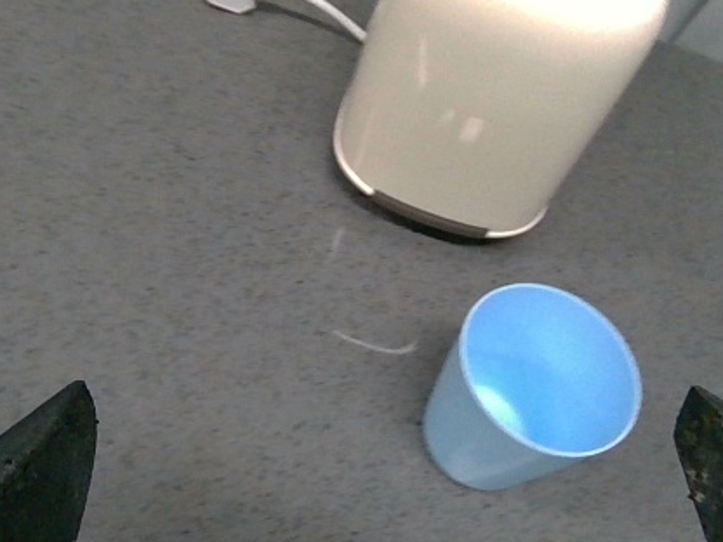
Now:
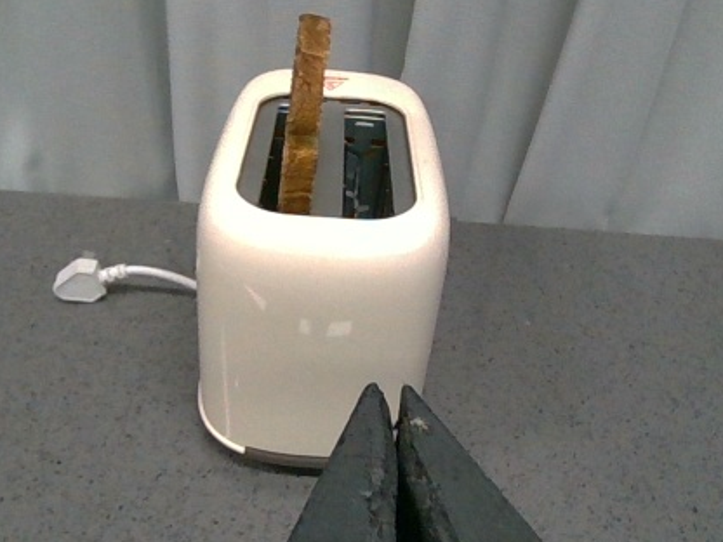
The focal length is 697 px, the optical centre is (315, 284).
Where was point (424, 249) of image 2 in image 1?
[637, 29]
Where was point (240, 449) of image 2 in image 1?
[368, 190]
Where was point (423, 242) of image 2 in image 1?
[640, 21]
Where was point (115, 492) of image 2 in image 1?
[241, 199]
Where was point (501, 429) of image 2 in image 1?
[616, 244]
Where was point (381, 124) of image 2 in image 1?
out of view
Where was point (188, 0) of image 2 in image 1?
out of view
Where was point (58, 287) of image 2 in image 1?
out of view
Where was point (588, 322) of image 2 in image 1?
out of view
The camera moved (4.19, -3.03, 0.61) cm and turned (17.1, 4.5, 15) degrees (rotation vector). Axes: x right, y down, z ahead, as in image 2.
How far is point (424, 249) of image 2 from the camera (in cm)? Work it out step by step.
In image 1: (637, 29)
Lens distortion: small
Without the rotation = (637, 29) rotated by (-17.1, -4.5, -15) degrees = (510, 190)
Disparity in x = 510 - 424 = 86 px
Pixels from centre = 510 - 315 = 195 px
Depth = (focal length * move right - pixels from centre * move ahead) / disparity = (697 * 4.19 - 195 * 0.61) / 86 = (2920.43 - 118.95) / 86 = 2801.48 / 86 = 32.6 cm
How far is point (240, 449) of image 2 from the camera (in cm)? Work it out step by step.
In image 1: (368, 190)
Lens distortion: small
Without the rotation = (368, 190) rotated by (-17.1, -4.5, -15) degrees = (315, 394)
Disparity in x = 315 - 240 = 75 px
Pixels from centre = 315 - 315 = 0 px
Depth = (focal length * move right - pixels from centre * move ahead) / disparity = (697 * 4.19 - 0 * 0.61) / 75 = (2920.43 - 0) / 75 = 2920.43 / 75 = 38.9 cm
